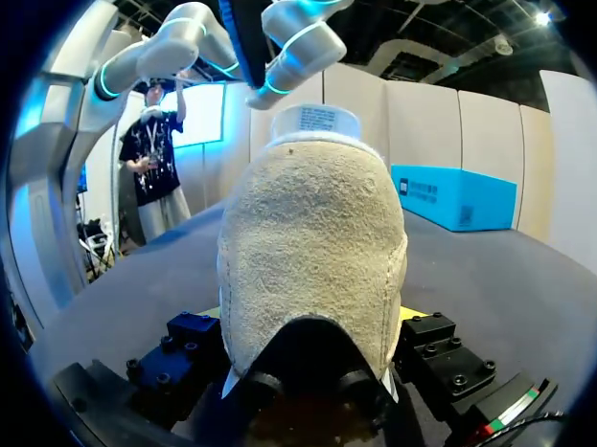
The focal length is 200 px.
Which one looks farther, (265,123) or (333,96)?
(265,123)

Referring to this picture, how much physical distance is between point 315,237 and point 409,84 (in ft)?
7.48

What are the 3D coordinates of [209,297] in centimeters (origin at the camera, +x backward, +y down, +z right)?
(-17.9, 7.3, -9.1)

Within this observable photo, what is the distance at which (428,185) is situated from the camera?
1.444 feet

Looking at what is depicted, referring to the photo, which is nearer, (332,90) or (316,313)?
(316,313)

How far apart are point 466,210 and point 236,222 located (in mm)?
474

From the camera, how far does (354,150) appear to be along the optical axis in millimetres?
75

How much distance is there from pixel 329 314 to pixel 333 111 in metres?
0.15

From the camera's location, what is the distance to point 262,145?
6.011ft

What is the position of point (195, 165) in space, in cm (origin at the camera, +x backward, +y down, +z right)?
(-177.3, -58.6, -104.0)

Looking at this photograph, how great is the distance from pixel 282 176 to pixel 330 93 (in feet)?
5.75

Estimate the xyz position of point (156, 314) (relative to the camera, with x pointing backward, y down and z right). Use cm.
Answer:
(-14.3, 8.4, -13.7)

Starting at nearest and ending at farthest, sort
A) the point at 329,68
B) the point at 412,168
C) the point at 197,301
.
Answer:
the point at 197,301 < the point at 412,168 < the point at 329,68

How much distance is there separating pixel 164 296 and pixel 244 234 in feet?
0.57

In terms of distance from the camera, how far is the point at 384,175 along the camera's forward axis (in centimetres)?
7.8

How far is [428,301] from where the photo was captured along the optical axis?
0.513ft

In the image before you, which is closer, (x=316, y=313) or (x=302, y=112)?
(x=316, y=313)

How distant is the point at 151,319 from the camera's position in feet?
0.44

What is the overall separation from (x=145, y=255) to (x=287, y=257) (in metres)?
0.33

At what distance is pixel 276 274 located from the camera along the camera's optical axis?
2.69 inches

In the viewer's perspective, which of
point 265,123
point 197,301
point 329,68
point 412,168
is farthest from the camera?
point 265,123

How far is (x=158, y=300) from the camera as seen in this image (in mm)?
164

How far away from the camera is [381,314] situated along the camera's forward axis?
0.07 m
